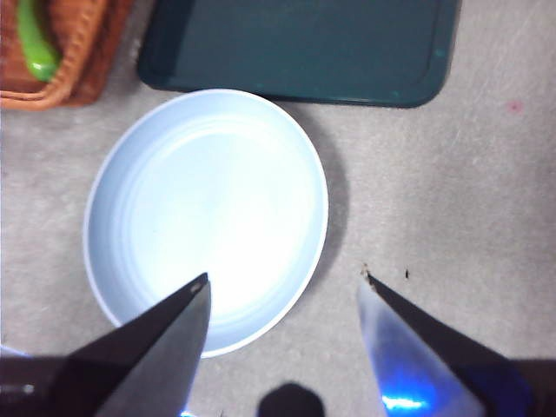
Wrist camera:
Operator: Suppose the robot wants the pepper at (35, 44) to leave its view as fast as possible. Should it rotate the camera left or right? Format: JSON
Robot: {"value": "right"}
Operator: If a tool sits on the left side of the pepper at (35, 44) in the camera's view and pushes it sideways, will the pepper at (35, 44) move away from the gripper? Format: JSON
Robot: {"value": "no"}
